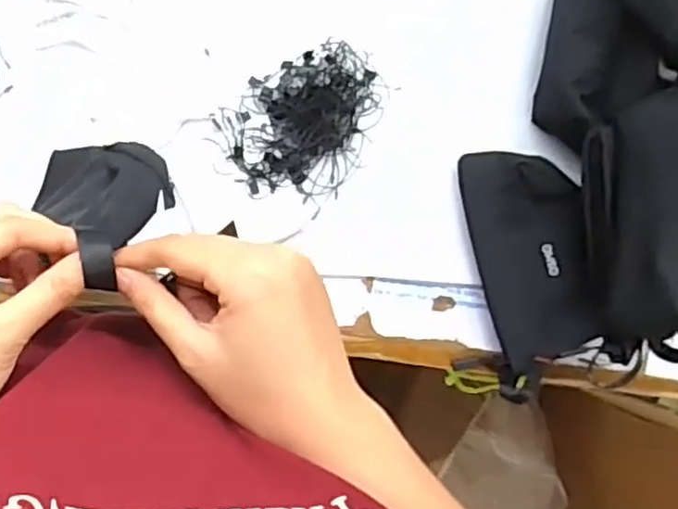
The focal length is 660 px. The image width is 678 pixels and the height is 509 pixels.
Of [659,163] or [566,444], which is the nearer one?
[659,163]

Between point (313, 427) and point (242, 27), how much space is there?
14.44 inches

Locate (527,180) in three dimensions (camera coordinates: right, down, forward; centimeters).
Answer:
(14.8, -6.3, 59.3)

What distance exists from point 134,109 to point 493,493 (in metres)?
0.923

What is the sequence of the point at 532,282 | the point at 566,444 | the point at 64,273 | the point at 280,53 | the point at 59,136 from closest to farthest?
the point at 64,273 < the point at 59,136 < the point at 280,53 < the point at 532,282 < the point at 566,444

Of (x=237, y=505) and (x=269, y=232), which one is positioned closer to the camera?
(x=237, y=505)

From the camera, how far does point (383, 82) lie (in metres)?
0.569

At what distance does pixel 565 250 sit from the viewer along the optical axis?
59.8 centimetres

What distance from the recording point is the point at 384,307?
1.971 ft

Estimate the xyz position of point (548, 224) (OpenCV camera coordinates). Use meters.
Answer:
(0.165, -0.027, 0.598)

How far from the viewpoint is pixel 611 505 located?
4.199ft

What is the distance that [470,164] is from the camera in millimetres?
593

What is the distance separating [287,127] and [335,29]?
0.092 metres

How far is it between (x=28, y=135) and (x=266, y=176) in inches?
7.77

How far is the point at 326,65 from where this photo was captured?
551 millimetres

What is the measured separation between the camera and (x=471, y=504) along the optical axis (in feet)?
3.870

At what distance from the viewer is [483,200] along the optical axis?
598 mm

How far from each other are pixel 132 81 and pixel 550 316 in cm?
39.8

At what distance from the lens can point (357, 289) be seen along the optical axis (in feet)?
1.943

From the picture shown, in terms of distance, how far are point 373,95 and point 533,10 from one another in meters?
0.163

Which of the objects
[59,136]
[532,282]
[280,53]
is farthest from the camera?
[532,282]

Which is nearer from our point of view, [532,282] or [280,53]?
[280,53]

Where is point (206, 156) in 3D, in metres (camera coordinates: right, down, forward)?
(-0.112, -0.082, 0.533)
